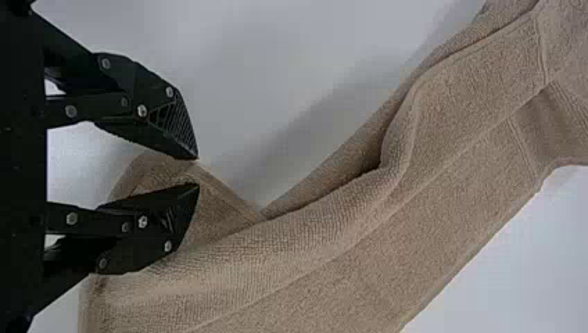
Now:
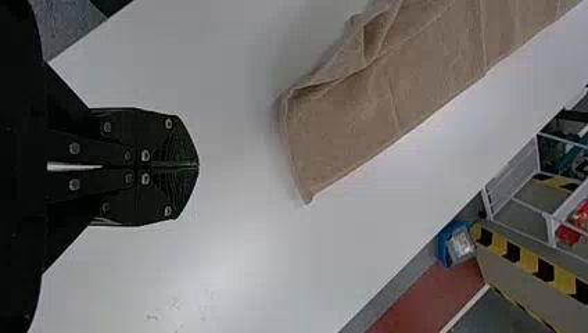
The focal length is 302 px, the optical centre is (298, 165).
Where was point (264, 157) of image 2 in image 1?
out of view
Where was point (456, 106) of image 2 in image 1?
[526, 214]
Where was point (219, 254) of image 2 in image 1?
out of view
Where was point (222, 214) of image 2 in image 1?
out of view
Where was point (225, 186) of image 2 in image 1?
out of view
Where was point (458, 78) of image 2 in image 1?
[520, 173]
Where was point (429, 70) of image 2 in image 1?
[463, 170]
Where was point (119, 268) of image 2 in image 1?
out of view
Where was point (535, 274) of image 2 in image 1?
out of view
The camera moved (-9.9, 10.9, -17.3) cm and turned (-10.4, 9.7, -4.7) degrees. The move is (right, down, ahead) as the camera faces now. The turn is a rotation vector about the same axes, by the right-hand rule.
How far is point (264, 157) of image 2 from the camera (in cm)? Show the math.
Match in image 1: out of view, so can't triangulate
Depth ~ 38.7 cm
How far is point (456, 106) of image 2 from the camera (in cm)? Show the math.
Match in image 1: (526, 214)
Lens distortion: small
With the camera's turn undone = (526, 214) rotated by (10.4, -9.7, 4.7) degrees = (449, 171)
Shift in y = 171 - 106 = 65 px
Pixels from centre = 171 - 165 = 6 px
Depth = (focal length * move down - pixels from centre * move ahead) / shift = (302 * 10.9 - 6 * (-17.3)) / 65 = (3291.8 - (-103.8)) / 65 = 3395.6 / 65 = 52.2 cm
